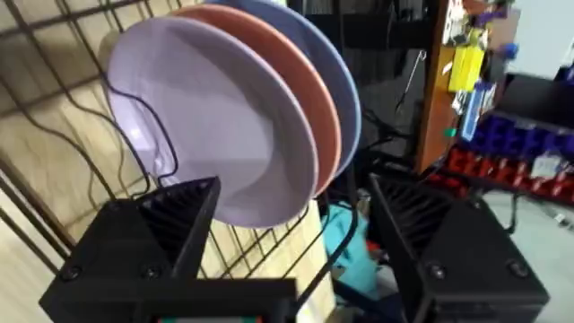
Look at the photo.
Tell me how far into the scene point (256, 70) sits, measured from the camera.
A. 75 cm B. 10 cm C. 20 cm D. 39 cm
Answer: C
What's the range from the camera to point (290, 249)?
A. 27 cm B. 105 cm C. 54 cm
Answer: C
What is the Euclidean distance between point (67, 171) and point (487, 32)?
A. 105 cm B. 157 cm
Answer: B
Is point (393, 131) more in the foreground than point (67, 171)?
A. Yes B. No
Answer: B
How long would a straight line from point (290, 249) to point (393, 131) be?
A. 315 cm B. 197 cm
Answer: B
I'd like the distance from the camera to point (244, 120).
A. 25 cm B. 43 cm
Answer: A
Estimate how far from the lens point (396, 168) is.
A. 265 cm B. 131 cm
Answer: A
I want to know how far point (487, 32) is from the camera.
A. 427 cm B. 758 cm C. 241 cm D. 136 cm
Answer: D
